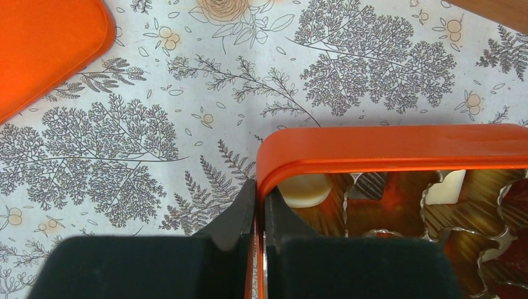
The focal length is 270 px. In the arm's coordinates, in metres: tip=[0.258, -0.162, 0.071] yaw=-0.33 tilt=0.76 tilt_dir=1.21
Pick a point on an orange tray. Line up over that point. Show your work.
Orange tray: at (57, 31)
Going straight down, the gripper lands at: (259, 166)
Gap right in the image ≈ -0.150 m
Gap up in the image ≈ 0.101 m
Image right, in the arm's axes = (cos(yaw), sin(yaw)) = (cos(-0.33), sin(-0.33)) = (0.946, -0.324)
Image up, in the arm's axes = (-sin(yaw), cos(yaw)) = (0.324, 0.946)
Move = gap right * image right + gap up * image up = -0.150 * (0.946, -0.324) + 0.101 * (0.324, 0.946) = (-0.109, 0.144) m
Goal = tip + move = (0.258, -0.162) + (-0.109, 0.144) = (0.149, -0.018) m
Length of the move = sqrt((-0.109)^2 + 0.144^2) = 0.181 m
Lined up before moving (within 0.02 m)? 0.181 >= 0.02, so no
